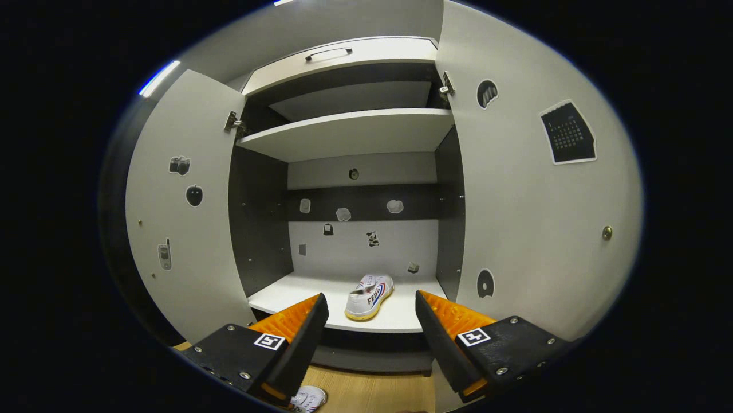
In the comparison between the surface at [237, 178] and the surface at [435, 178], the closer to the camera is the surface at [237, 178].
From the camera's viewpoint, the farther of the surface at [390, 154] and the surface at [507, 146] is the surface at [390, 154].
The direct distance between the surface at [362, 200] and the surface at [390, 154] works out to 175 millimetres.
